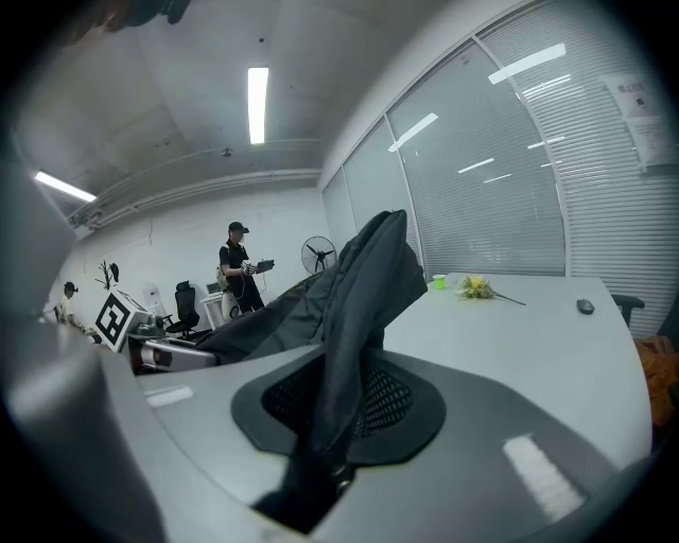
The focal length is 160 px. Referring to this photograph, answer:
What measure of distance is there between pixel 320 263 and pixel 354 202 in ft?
4.329

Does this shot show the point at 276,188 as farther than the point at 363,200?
Yes

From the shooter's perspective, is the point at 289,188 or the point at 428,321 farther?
the point at 289,188

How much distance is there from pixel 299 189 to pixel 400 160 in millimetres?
2461

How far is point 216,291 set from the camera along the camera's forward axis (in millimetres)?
2349

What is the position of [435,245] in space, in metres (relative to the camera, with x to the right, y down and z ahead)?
(0.785, -0.192, 1.220)

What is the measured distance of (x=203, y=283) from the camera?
252.9cm

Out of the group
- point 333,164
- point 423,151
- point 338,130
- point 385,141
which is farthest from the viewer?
point 333,164

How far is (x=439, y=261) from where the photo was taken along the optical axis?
1.215 metres

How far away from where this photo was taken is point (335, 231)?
2.968m

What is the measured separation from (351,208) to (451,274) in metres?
1.670

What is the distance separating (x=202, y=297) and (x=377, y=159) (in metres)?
3.697

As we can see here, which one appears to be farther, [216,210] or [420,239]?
[216,210]

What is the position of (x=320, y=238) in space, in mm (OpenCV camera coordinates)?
(-387, -574, 2972)

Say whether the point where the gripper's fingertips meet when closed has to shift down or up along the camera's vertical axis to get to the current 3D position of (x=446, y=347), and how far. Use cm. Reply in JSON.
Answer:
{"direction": "down", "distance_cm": 17.5}

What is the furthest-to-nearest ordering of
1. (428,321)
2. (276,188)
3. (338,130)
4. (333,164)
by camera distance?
(276,188), (333,164), (338,130), (428,321)

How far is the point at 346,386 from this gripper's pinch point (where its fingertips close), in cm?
3.0

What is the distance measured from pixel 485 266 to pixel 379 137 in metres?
1.614

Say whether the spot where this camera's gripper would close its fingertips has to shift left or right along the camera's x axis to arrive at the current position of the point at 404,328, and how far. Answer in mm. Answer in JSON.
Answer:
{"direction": "right", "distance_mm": 244}

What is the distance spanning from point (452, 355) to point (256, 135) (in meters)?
2.788

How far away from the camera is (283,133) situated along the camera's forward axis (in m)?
2.169

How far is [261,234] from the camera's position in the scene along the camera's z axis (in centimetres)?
293.4

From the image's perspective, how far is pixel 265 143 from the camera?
6.680ft

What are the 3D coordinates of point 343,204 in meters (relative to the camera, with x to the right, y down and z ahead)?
(0.028, -1.037, 2.472)

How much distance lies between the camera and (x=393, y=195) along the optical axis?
59.41 inches

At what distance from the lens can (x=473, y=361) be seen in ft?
0.982

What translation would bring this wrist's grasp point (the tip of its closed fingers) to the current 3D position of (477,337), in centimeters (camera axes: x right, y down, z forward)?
(41.5, 15.5, 26.4)
